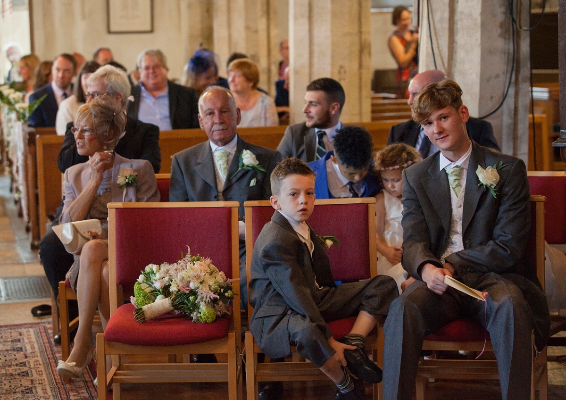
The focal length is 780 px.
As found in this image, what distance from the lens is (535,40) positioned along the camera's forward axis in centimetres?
1264

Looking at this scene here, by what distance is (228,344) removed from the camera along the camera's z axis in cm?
332

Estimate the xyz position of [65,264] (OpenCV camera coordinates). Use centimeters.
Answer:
(-125, 37, 444)

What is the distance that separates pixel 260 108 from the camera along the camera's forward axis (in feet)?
23.8

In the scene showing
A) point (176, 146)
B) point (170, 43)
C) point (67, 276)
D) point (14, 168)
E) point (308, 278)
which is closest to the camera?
point (308, 278)

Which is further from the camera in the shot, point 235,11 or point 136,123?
point 235,11

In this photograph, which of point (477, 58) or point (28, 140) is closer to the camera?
point (477, 58)

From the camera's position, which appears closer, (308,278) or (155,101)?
(308,278)

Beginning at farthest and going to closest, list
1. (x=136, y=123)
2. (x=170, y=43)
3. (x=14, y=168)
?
(x=170, y=43)
(x=14, y=168)
(x=136, y=123)

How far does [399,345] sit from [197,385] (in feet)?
4.39

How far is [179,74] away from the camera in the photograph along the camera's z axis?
1708 cm

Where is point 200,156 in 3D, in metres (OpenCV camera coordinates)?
(-0.47, -0.25, 4.38)

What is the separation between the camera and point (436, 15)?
5.72m

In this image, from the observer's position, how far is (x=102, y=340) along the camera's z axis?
3277mm

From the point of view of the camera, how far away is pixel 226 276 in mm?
3531

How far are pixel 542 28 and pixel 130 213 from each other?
1064 cm

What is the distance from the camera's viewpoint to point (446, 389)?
388 cm

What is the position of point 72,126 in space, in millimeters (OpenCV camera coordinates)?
(-1337, -469, 4922)

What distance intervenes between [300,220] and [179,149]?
10.6 feet

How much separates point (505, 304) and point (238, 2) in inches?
401

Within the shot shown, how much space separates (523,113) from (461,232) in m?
2.61

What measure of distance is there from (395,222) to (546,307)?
1114mm

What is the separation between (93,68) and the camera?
6.79 metres
